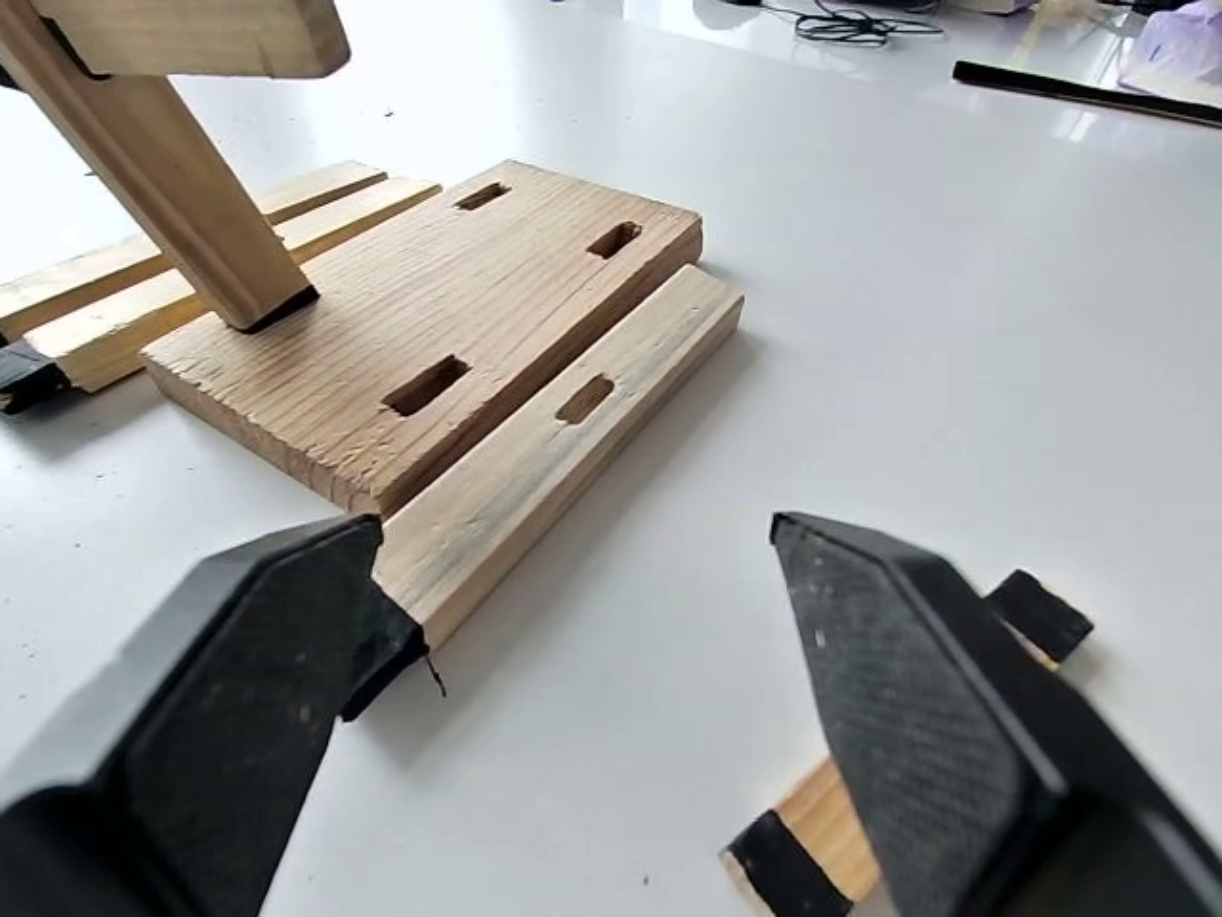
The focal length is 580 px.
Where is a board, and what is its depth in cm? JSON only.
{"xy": [461, 304], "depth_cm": 22.0}
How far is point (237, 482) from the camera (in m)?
0.20
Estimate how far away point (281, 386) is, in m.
0.19
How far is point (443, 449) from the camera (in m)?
0.18
